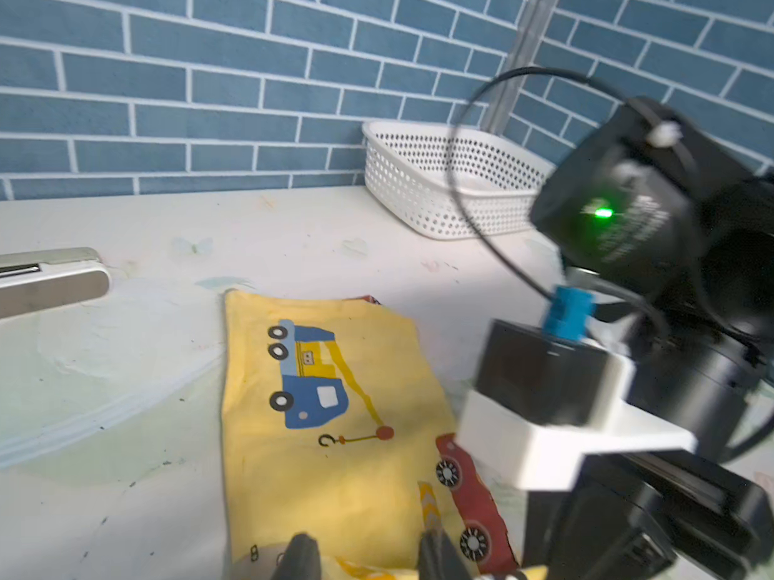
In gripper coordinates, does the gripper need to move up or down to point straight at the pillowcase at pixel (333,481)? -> Move down.
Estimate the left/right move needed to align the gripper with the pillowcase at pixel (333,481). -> My estimate is 2.3 cm left.
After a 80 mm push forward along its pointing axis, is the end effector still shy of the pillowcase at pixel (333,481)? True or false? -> True.
